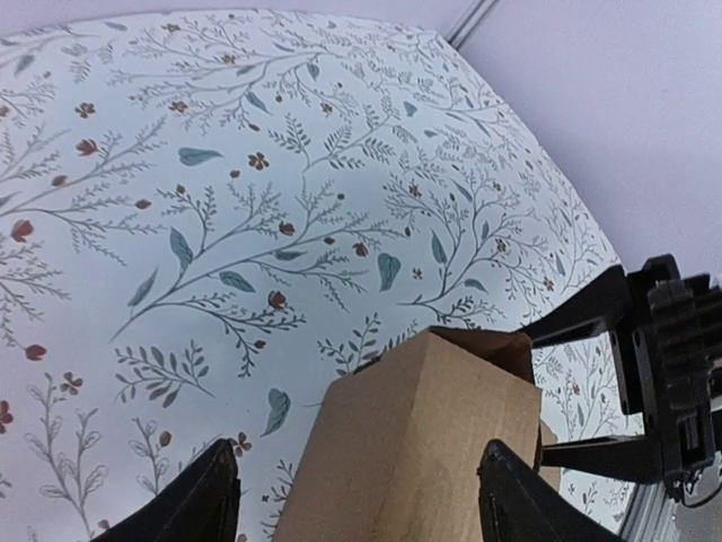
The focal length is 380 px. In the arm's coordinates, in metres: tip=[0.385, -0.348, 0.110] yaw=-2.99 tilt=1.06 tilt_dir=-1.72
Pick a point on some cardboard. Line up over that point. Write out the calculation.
Cardboard: pixel (404, 426)
Going straight down, the gripper lands at: (258, 467)
Gap right in the image ≈ 0.022 m
Gap up in the image ≈ 0.013 m
Image right, in the arm's axes = (cos(yaw), sin(yaw)) = (cos(-2.99), sin(-2.99)) = (-0.989, -0.151)
Image up, in the arm's axes = (-sin(yaw), cos(yaw)) = (0.151, -0.989)
Move = gap right × image right + gap up × image up = 0.022 × (-0.989, -0.151) + 0.013 × (0.151, -0.989) = (-0.020, -0.016) m
Target = tip + move = (0.385, -0.348) + (-0.020, -0.016) = (0.365, -0.364) m
Distance to move = √((-0.020)² + (-0.016)²) = 0.026 m
Lined up to begin with (within 0.02 m)? 0.026 ≥ 0.02, so no
